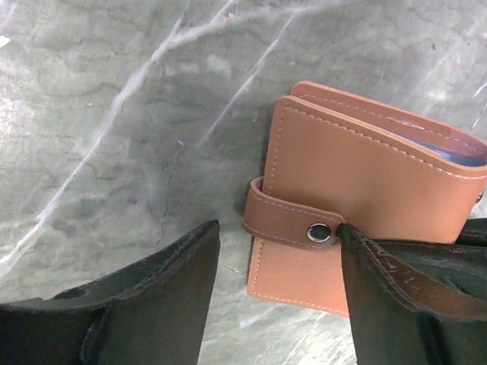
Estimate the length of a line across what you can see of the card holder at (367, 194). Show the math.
True size ≈ 8.0 cm
Edge pixels: (253, 179), (452, 242)
Apparent size = √((452 - 253)² + (242 - 179)²) = 209 px
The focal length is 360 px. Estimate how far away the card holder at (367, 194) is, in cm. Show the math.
Distance = focal length · true size / apparent size = 360 · 8.0 / 209 = 13.8 cm
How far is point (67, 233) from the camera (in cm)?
12.7
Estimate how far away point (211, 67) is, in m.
0.120
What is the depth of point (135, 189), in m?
0.130
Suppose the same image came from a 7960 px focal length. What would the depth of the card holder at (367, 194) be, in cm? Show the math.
Distance = focal length · true size / apparent size = 7960 · 8.0 / 209 = 304.7 cm
